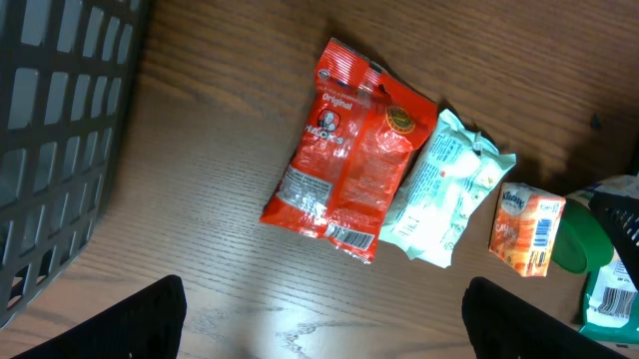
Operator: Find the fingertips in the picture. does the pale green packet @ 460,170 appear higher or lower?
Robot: higher
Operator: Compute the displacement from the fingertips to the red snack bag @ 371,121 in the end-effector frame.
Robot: right 4.1 cm, then up 0.0 cm, then forward 18.3 cm
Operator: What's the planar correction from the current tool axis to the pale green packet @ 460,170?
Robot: right 12.2 cm, then down 4.5 cm
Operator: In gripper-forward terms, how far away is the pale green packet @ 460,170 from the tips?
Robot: 18.8 cm
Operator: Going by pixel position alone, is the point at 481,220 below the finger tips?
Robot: no
